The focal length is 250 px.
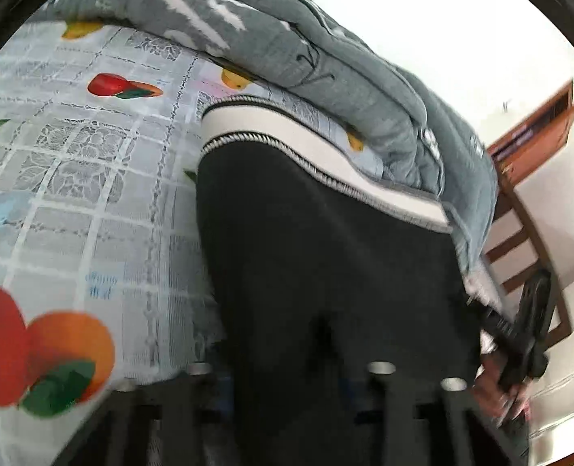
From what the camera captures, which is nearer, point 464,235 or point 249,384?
point 249,384

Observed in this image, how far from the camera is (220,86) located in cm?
27.2

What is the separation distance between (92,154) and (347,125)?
0.40 meters

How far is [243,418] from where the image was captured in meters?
0.07

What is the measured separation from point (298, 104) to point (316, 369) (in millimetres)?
386

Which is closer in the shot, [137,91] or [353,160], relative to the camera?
[137,91]

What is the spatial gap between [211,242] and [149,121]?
0.15m

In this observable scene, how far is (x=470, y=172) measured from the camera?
1.625 ft

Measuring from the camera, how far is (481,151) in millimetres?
543

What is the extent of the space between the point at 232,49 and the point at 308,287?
0.31m

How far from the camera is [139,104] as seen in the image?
0.18 metres

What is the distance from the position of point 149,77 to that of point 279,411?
0.31 m

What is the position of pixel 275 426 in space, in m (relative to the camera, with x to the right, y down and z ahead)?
(-0.004, 0.068, 0.069)

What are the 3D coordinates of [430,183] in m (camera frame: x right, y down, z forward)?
(0.331, -0.122, 0.502)

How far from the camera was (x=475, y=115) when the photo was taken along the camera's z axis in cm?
86.2

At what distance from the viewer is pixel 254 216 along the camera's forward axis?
0.11 m

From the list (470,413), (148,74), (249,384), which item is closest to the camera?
(470,413)

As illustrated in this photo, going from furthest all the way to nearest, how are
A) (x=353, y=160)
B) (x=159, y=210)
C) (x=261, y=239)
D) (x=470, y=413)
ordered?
(x=353, y=160) > (x=159, y=210) > (x=261, y=239) > (x=470, y=413)

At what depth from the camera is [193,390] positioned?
6.2 centimetres

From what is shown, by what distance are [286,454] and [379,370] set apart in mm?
46

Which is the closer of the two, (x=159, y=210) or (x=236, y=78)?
(x=159, y=210)

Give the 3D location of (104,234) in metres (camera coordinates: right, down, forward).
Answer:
(-0.092, -0.002, 0.102)

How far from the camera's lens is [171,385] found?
62mm
